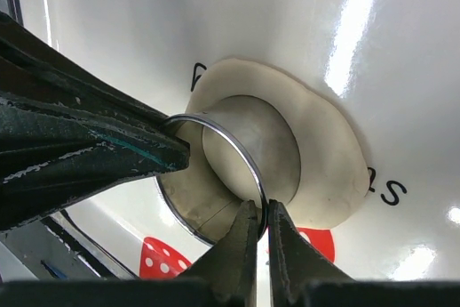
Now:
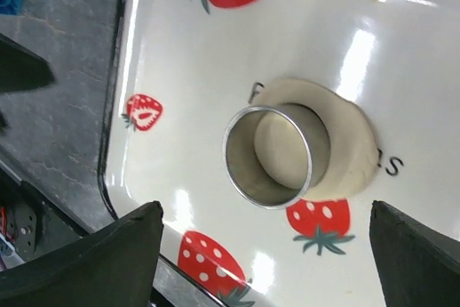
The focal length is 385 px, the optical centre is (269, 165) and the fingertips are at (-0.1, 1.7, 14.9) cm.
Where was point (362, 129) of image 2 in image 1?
[345, 141]
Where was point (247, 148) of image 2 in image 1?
[195, 155]
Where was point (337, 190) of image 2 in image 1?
[315, 219]
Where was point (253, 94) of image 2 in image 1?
[194, 79]
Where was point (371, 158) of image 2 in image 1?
[358, 181]
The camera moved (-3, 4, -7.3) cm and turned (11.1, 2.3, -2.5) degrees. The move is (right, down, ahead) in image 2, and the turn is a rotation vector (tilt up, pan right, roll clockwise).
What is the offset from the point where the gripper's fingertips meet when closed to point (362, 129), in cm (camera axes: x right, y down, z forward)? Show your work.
In image 1: (345, 141)
Lens distortion: small
Corrected for the turn = (345, 141) rotated by (-11.1, -2.3, 2.5) degrees = (329, 219)
Shift in y = 219 - 129 = 90 px
Pixels from centre = 219 - 165 = 54 px
Depth = (focal length * move down - pixels from centre * move ahead) / shift = (385 * 4 - 54 * (-7.3)) / 90 = (1540 - (-394.2)) / 90 = 1934.2 / 90 = 21.5 cm
Right of the camera = (x - centre x) * depth / focal length = (362 - 269) * 21.5 / 385 = 5.2 cm
Down from the camera = (y - centre y) * depth / focal length = (129 - 165) * 21.5 / 385 = -2.0 cm
Offset = (right, down, depth) - fingertips = (5.2, -2.0, 21.5) - (-0.1, 1.7, 14.9) = (5.3, -3.7, 6.6) cm
Would the fingertips close on that exact spot? no
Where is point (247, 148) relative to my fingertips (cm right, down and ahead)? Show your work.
In image 1: (195, 155)
Lens distortion: small
Corrected for the turn = (195, 155) rotated by (-11.1, -2.3, 2.5) degrees = (177, 227)
Shift in y = 227 - 148 = 79 px
Pixels from centre = 227 - 165 = 62 px
Depth = (focal length * move down - pixels from centre * move ahead) / shift = (385 * 4 - 62 * (-7.3)) / 79 = (1540 - (-452.6)) / 79 = 1992.6 / 79 = 25.2 cm
Right of the camera = (x - centre x) * depth / focal length = (247 - 269) * 25.2 / 385 = -1.4 cm
Down from the camera = (y - centre y) * depth / focal length = (148 - 165) * 25.2 / 385 = -1.1 cm
Offset = (right, down, depth) - fingertips = (-1.4, -1.1, 25.2) - (-0.1, 1.7, 14.9) = (-1.3, -2.8, 10.3) cm
Would the fingertips close on that exact spot? no
